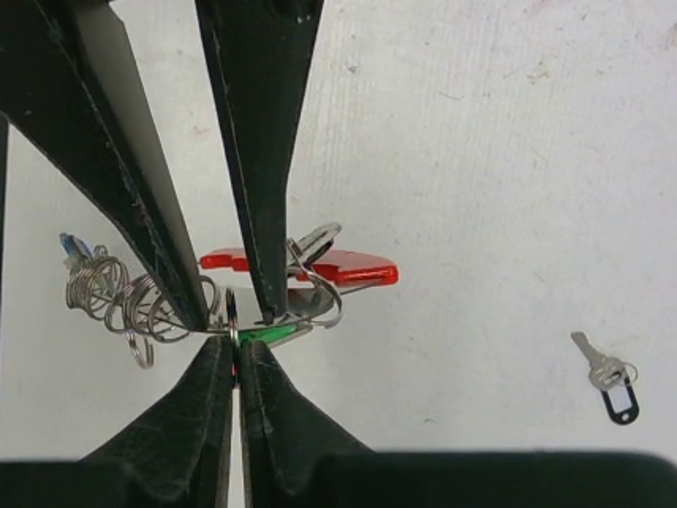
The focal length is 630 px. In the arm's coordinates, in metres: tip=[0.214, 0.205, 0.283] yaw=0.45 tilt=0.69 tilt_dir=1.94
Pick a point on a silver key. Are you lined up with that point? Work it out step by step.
Silver key: at (606, 374)
Going straight down, the gripper lands at: (216, 225)
Gap right in the image ≈ 0.288 m
Gap up in the image ≈ -0.111 m
Image right, in the arm's axes = (cos(yaw), sin(yaw)) = (cos(0.45), sin(0.45)) = (0.900, 0.435)
Image up, in the arm's axes = (-sin(yaw), cos(yaw)) = (-0.435, 0.900)
Move = gap right × image right + gap up × image up = 0.288 × (0.900, 0.435) + (-0.111) × (-0.435, 0.900) = (0.307, 0.025) m
New position = tip + move = (0.214, 0.205) + (0.307, 0.025) = (0.521, 0.230) m
Length of the move = √(0.307² + 0.025²) = 0.308 m
Lined up (within 0.02 m)? 0.308 ≥ 0.02, so no
